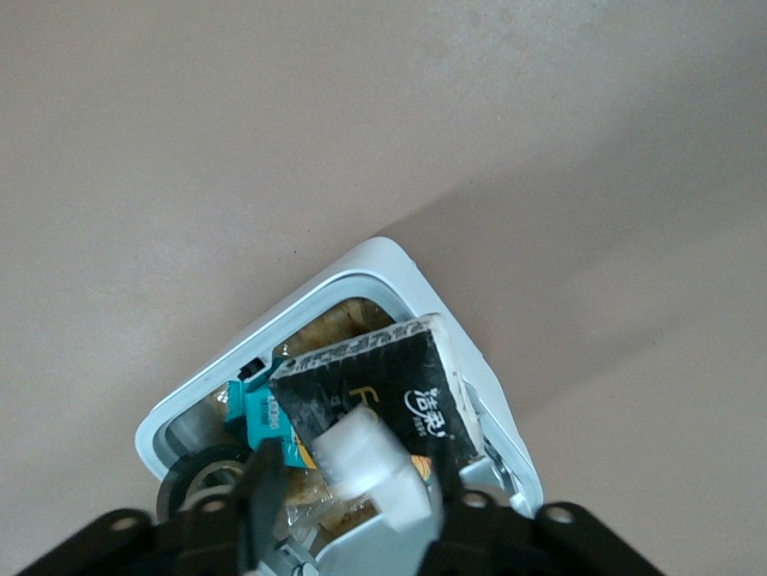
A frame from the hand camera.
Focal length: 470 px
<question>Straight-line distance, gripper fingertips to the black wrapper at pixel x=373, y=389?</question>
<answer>Around 27 mm, I'd say.</answer>
